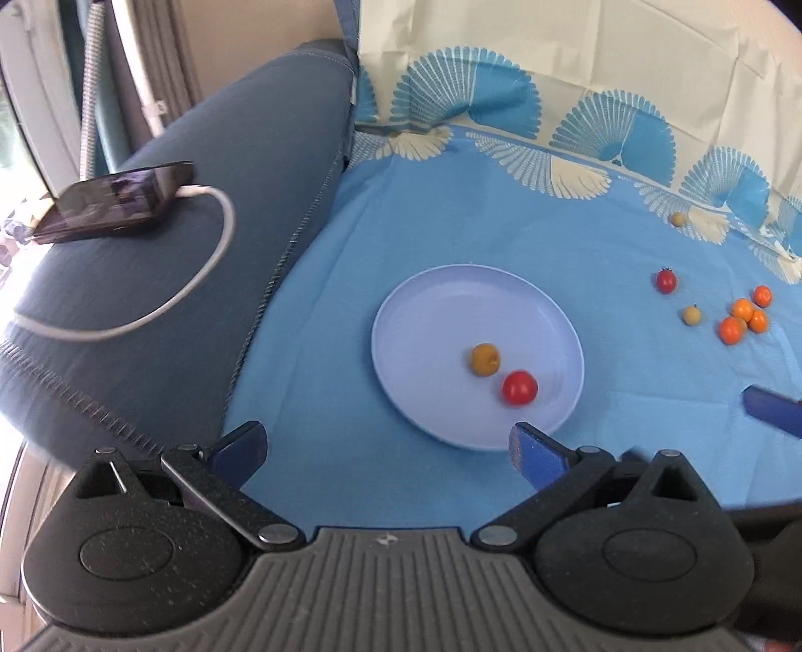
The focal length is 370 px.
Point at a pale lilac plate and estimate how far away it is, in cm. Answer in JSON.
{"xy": [415, 311], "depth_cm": 34.1}
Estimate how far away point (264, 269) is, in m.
0.31
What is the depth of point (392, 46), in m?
0.44
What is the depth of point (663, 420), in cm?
28.7
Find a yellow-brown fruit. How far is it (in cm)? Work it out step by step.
Location: (484, 359)
Endpoints: (485, 343), (485, 377)
Span in the image = 377 - 343 = 34 px
Real span: about 2.9 cm
Distance from the camera = focal length * real span / span in the image = 370 * 2.9 / 34 = 31.6 cm
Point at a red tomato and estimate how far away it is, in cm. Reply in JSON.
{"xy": [520, 387], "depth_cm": 28.6}
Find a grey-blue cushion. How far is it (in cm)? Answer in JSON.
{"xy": [210, 150], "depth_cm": 27.2}
